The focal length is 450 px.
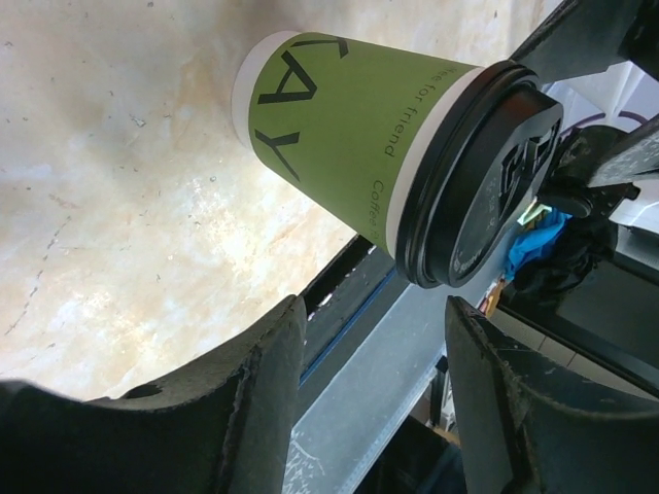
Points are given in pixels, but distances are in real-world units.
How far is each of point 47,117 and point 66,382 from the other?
118mm

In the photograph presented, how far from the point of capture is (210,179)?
0.212 meters

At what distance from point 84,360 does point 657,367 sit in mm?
4856

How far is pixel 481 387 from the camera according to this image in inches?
3.51

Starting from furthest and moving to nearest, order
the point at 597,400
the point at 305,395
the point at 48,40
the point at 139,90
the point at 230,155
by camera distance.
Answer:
the point at 305,395, the point at 230,155, the point at 139,90, the point at 48,40, the point at 597,400

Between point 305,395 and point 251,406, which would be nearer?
point 251,406

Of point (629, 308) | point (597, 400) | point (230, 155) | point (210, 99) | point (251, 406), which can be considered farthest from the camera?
point (629, 308)

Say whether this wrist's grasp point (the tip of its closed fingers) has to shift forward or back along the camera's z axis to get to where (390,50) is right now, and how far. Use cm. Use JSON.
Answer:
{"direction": "forward", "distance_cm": 2.1}

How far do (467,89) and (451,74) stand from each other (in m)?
0.011

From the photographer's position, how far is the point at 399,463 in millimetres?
1028

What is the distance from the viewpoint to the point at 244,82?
7.60 inches

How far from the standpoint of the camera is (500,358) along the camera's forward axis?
0.286 feet

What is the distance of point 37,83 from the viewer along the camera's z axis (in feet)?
0.469

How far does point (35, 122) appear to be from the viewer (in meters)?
0.147

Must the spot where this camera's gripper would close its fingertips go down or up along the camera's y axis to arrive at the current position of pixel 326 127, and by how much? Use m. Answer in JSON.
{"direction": "up", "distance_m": 0.063}

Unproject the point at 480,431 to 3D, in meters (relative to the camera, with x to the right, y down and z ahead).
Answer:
(0.032, 0.039, 0.091)

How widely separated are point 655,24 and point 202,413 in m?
0.241

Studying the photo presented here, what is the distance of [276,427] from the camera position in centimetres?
10.4

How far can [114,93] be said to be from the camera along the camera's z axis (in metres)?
0.161

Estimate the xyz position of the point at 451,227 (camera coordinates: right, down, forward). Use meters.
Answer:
(0.039, -0.006, 0.139)

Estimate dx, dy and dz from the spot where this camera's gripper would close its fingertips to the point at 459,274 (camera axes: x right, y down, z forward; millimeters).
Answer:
(34, -9, 15)

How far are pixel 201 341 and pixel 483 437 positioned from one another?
0.205 meters

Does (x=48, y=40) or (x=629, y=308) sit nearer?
(x=48, y=40)

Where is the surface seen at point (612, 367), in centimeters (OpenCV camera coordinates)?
(264.2, 113.4, 388.9)

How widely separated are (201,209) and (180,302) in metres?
0.052

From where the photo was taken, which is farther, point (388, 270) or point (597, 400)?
point (388, 270)

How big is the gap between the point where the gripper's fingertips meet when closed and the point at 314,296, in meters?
0.203
